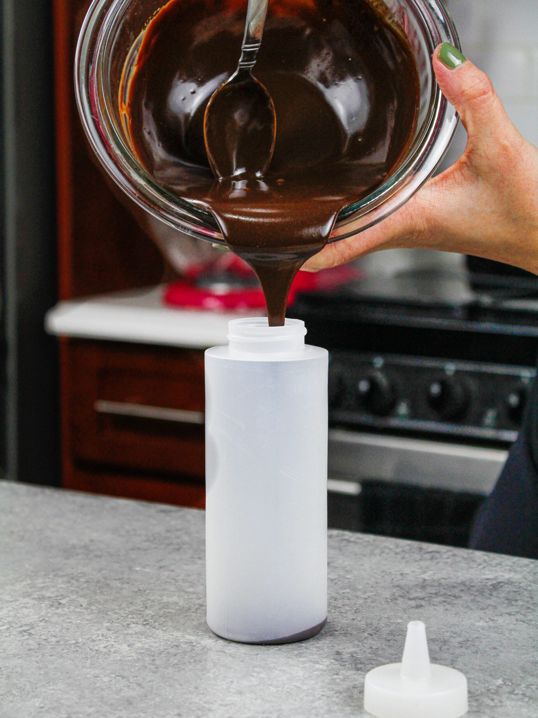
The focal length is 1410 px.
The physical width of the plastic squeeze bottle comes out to 6.4cm.
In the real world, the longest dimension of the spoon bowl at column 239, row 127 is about 6.3cm.
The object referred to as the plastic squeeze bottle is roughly 17.4cm long.
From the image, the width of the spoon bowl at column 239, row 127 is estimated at 4.2cm.
